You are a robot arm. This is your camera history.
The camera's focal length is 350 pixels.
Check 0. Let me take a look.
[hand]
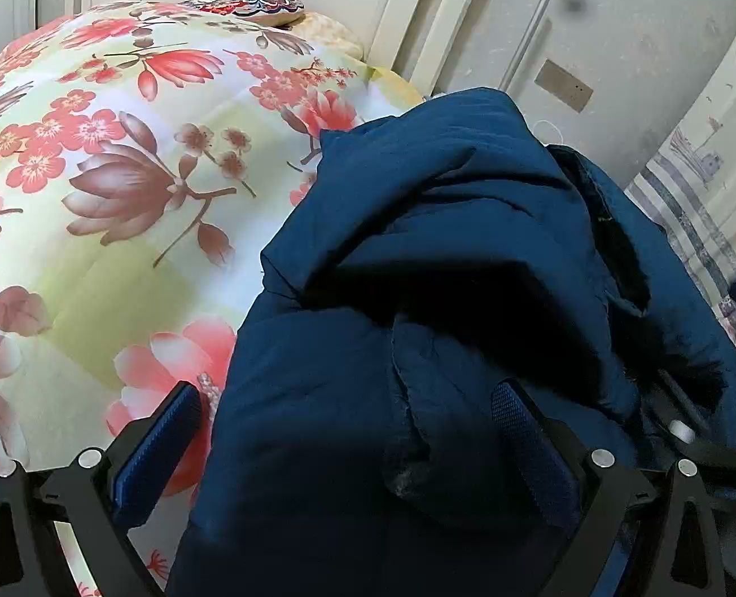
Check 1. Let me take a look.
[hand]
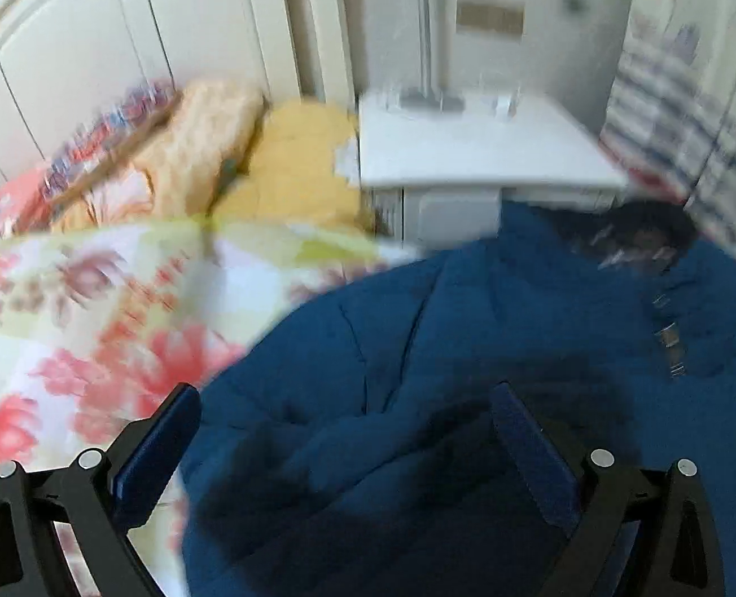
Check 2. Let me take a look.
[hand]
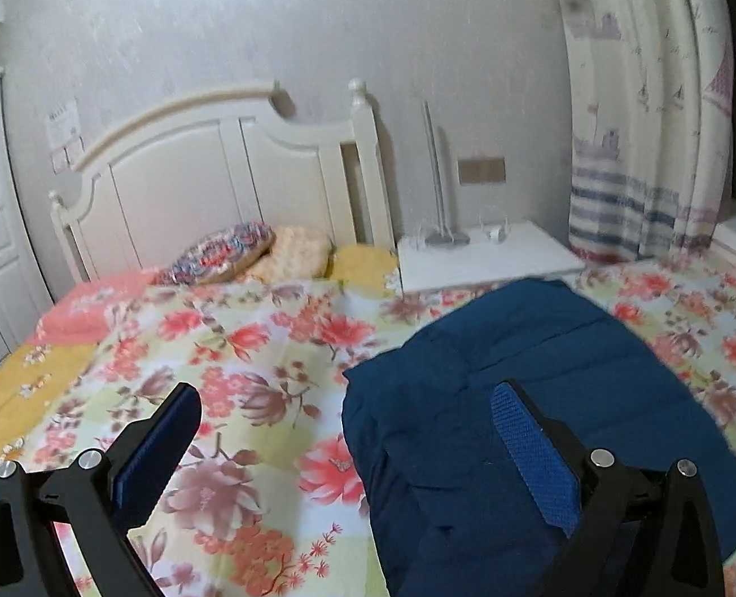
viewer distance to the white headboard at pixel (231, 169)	110 centimetres.
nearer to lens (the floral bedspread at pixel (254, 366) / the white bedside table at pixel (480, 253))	The floral bedspread.
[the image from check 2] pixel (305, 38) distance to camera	90 centimetres.
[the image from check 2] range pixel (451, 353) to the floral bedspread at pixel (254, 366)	22 centimetres.
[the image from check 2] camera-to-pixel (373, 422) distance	23 centimetres.
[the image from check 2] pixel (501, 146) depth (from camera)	105 centimetres.
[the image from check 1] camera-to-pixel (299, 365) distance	17 centimetres.
